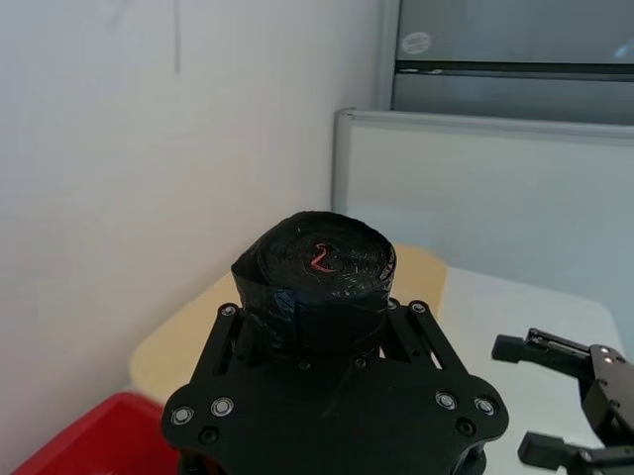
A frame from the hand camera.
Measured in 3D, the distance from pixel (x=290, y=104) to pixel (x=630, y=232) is 666 millimeters.
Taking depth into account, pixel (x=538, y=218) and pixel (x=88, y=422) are 804 millimeters apart.
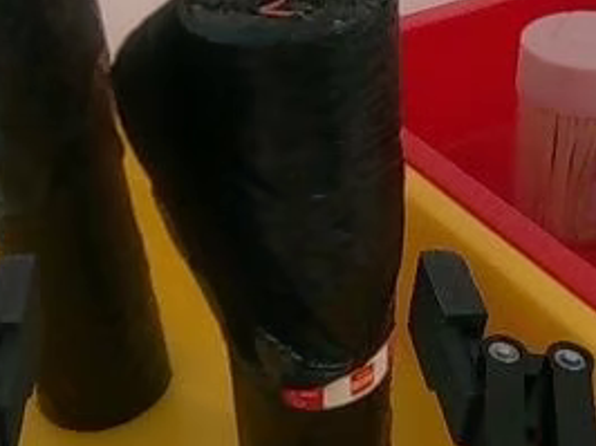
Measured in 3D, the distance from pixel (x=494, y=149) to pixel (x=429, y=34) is 73 millimeters.
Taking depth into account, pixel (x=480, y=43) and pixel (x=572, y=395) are 332 millimeters apart.
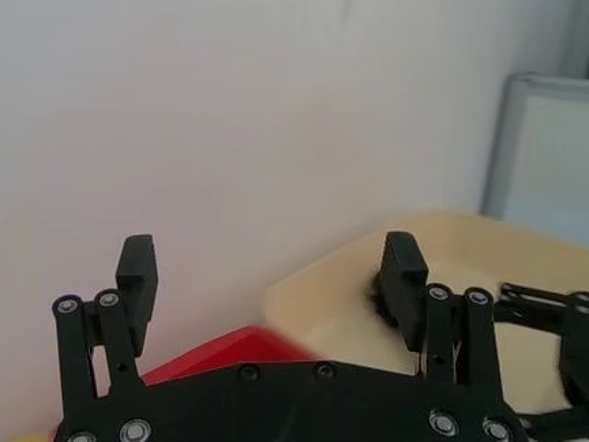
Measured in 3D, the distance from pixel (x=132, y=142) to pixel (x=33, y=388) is 195 millimeters.
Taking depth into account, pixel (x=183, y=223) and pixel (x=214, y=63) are 141 millimeters apart.
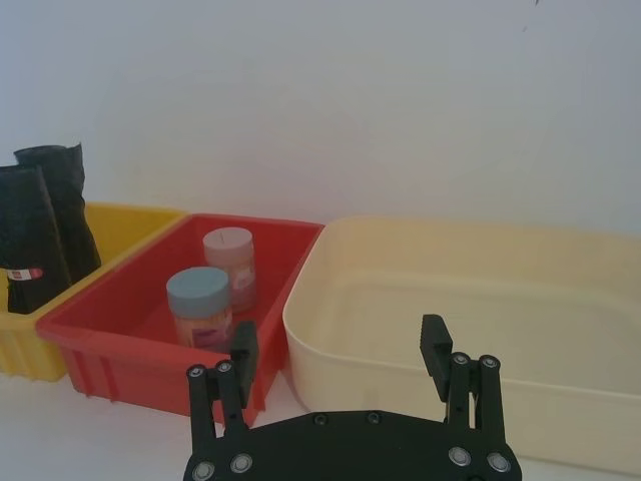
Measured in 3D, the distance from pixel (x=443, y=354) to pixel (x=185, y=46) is 496 millimeters.
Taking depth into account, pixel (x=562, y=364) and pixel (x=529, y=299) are 96 millimeters apart.
